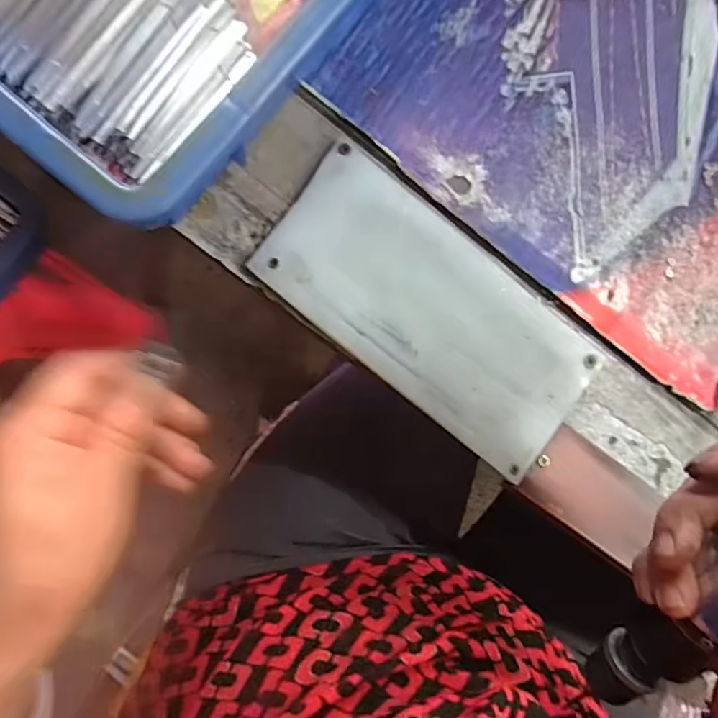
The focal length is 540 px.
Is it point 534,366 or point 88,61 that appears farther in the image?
point 534,366

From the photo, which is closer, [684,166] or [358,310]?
[358,310]

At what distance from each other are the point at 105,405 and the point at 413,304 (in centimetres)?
16.6

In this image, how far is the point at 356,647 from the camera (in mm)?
318

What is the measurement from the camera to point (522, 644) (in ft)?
1.138

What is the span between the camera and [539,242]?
1.069 ft

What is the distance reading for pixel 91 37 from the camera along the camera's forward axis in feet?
0.824

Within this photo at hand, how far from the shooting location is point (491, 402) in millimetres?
309

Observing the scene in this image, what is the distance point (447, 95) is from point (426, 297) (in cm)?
12.5

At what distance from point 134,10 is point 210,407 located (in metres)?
0.708

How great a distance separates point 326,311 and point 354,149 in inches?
3.71

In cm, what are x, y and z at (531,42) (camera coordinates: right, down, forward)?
(10.6, -19.5, 33.0)

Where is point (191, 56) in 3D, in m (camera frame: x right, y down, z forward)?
(-0.086, -0.154, 0.273)

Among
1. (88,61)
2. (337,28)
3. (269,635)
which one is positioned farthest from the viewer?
(269,635)

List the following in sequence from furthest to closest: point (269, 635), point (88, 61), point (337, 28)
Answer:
point (269, 635), point (337, 28), point (88, 61)

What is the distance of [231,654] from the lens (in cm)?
33.5

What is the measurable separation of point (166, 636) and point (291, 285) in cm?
27.6

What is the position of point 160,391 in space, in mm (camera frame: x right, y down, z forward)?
(-94, 15, 252)

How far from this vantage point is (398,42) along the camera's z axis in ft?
1.043

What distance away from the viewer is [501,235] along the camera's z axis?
321 mm

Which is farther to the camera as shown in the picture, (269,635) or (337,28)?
(269,635)

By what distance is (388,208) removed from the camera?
0.302m
